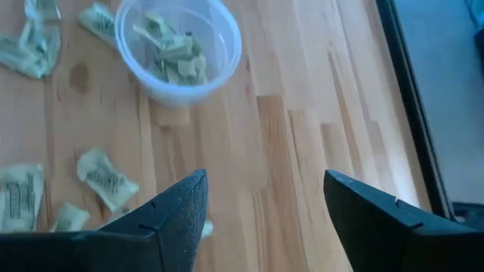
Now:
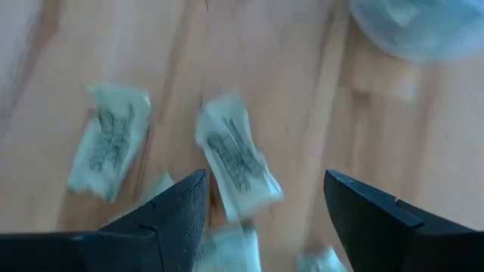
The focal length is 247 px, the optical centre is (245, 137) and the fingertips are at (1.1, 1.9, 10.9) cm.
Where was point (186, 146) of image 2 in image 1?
[74, 184]
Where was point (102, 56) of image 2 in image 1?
out of view
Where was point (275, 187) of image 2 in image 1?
[133, 186]
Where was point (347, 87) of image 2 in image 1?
[156, 125]
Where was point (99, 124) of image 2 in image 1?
[8, 191]
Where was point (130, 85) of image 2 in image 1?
[23, 162]
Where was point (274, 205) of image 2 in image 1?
[136, 195]
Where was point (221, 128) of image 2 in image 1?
[93, 167]
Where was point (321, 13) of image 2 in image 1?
[131, 93]
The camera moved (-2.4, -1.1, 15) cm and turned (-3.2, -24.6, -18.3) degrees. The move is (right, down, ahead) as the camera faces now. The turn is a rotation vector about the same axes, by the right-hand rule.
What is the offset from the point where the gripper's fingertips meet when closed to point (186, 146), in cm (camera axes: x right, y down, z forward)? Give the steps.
Same point in image 1: (74, 184)
Lens distortion: small
Without the rotation = (74, 184) rotated by (3.2, 24.6, 18.3) degrees = (197, 132)
Disparity in y = 132 - 146 = -14 px
Pixels from centre = 132 - 137 = -5 px
Depth = (focal length * move down - pixels from centre * move ahead) / disparity = (247 * (-1.1) - (-5) * 15) / (-14) = (-271.7 - (-75)) / (-14) = -196.7 / (-14) = 14.0 cm
Right of the camera = (x - centre x) * depth / focal length = (186 - 245) * 14.0 / 247 = -3.3 cm
Down from the camera = (y - centre y) * depth / focal length = (146 - 137) * 14.0 / 247 = 0.5 cm
Offset = (right, down, depth) - fingertips = (-3.3, 0.5, 14.0) - (1.1, 1.9, 10.9) = (-4.4, -1.4, 3.1) cm
Between the fingers? no
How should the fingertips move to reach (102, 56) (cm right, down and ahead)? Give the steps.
Same point in image 1: out of view, so can't triangulate
Depth ≈ 14.0 cm
Right of the camera = (x - centre x) * depth / focal length = (102 - 245) * 14.0 / 247 = -8.1 cm
Down from the camera = (y - centre y) * depth / focal length = (56 - 137) * 14.0 / 247 = -4.6 cm
Offset = (right, down, depth) - fingertips = (-8.1, -4.6, 14.0) - (1.1, 1.9, 10.9) = (-9.2, -6.5, 3.1) cm
Between the fingers? no
